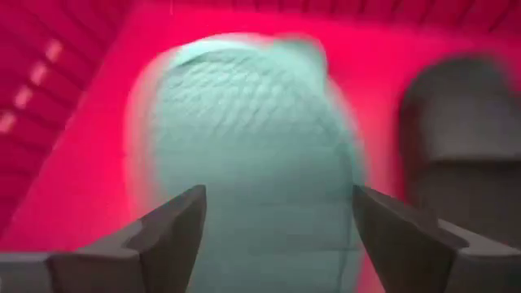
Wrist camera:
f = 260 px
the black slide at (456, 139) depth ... 191 mm
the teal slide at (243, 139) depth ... 115 mm
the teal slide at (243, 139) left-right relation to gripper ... left
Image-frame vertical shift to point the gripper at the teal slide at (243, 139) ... up
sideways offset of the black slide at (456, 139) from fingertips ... 134 mm to the right
